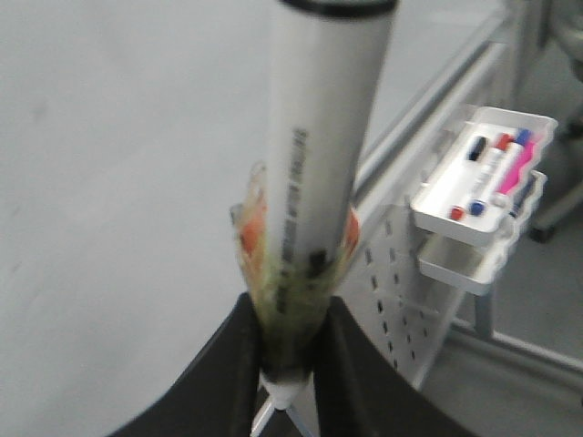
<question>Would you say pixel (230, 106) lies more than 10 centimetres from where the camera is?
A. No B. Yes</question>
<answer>B</answer>
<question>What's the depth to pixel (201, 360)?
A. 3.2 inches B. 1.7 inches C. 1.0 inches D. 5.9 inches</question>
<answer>A</answer>
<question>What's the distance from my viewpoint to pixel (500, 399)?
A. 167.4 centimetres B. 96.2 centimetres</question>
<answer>B</answer>
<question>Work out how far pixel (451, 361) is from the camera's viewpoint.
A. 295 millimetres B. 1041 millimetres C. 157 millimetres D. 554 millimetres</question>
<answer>B</answer>
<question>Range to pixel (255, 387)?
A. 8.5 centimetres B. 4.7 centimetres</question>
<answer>A</answer>
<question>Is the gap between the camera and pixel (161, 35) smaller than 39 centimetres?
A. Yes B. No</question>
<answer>A</answer>
